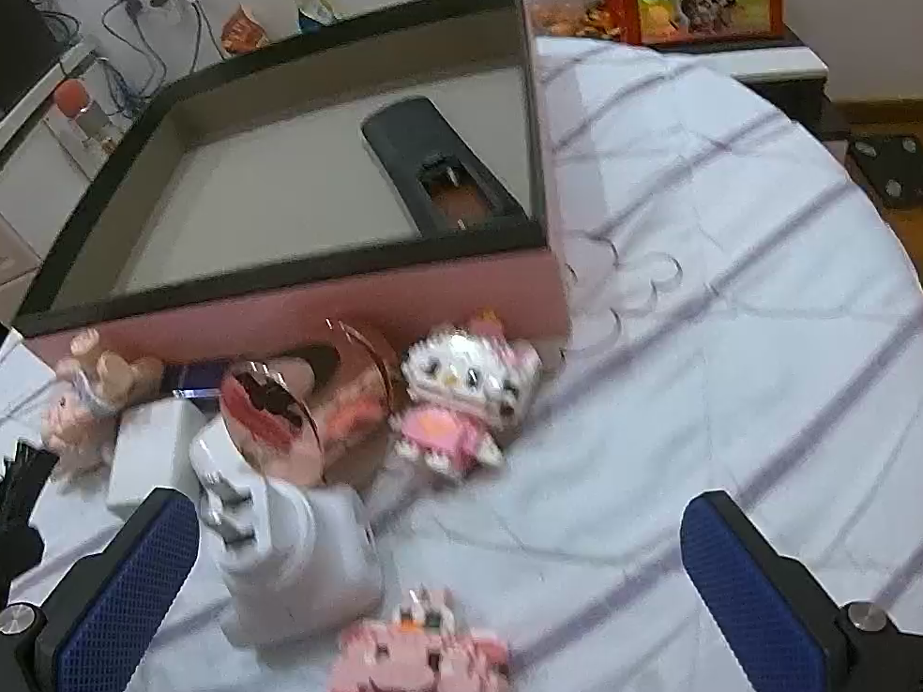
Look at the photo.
How wide do my fingers need to spread to hold the pink doll at (470, 382)?
A: 1.8 inches B: 3.6 inches C: 7.5 inches D: 0.9 inches
A
Please report the distance between the lens and the pink doll at (470, 382).
A: 4.8 inches B: 7.6 inches
B
